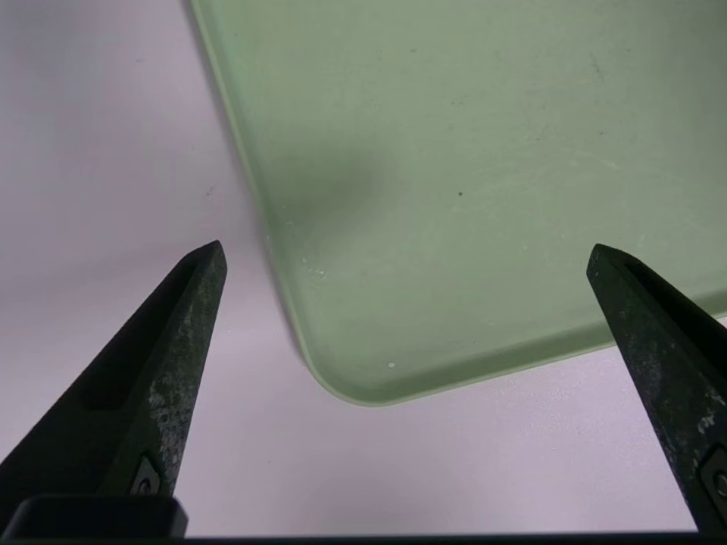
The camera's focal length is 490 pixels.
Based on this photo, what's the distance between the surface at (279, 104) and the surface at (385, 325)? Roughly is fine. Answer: 0.11 meters.
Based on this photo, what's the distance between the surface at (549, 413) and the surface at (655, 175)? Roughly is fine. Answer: 0.13 meters.
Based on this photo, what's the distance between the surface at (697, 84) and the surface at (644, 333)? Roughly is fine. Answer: 0.18 meters.
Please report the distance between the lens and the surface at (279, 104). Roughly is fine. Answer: 0.21 meters.
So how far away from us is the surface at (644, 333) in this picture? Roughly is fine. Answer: 0.10 meters.
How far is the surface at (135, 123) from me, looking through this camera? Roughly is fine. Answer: 0.21 meters.
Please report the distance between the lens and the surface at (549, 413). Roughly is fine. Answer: 0.25 meters.
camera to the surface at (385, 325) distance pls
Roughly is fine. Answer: 0.24 meters.
